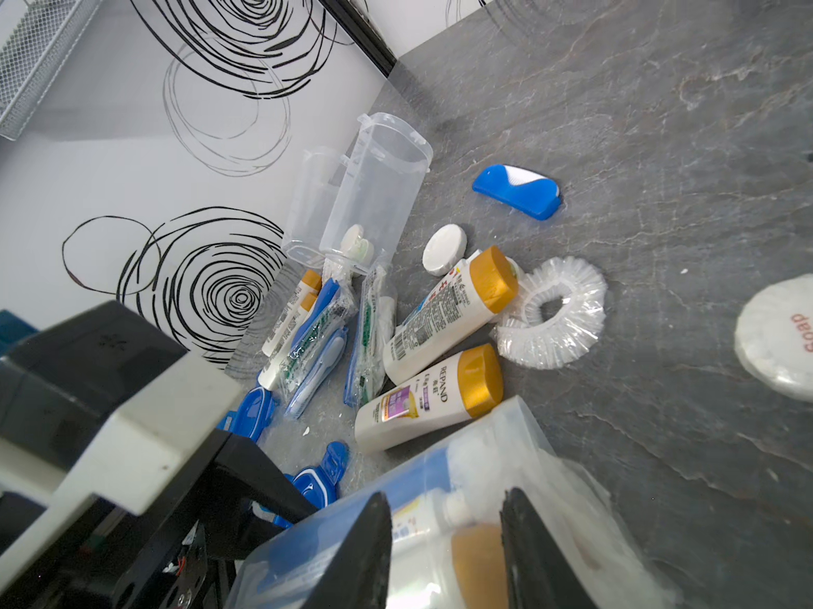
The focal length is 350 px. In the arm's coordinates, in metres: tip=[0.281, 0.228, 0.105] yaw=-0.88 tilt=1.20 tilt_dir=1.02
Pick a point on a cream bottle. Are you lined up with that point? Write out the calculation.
Cream bottle: at (475, 290)
Spot straight below the gripper: (588, 536)
Offset right in the image ~ -0.028 m
Offset up in the image ~ 0.122 m
Image right, in the arm's axes = (cos(yaw), sin(yaw)) = (cos(-0.88), sin(-0.88)) = (0.637, -0.771)
Image up, in the arm's axes = (-sin(yaw), cos(yaw)) = (0.771, 0.637)
Move = offset right * image right + offset up * image up = -0.028 * (0.637, -0.771) + 0.122 * (0.771, 0.637) = (0.076, 0.099) m
New position = tip + move = (0.281, 0.228) + (0.076, 0.099) = (0.357, 0.327) m
Length of the move = sqrt(0.076**2 + 0.099**2) = 0.125 m
Lined up (within 0.02 m)? 0.125 >= 0.02, so no
